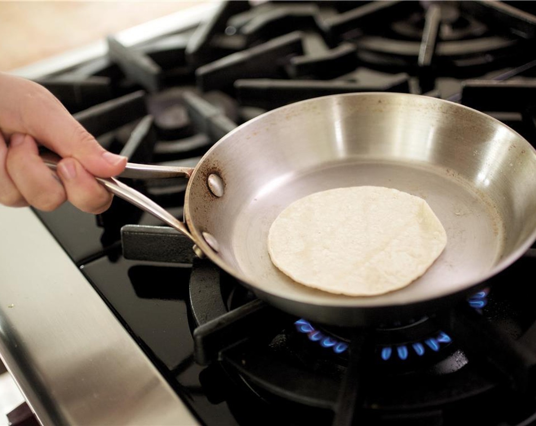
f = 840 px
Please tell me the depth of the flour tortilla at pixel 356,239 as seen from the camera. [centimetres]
63.9 centimetres
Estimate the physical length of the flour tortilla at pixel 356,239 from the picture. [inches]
5.3 inches
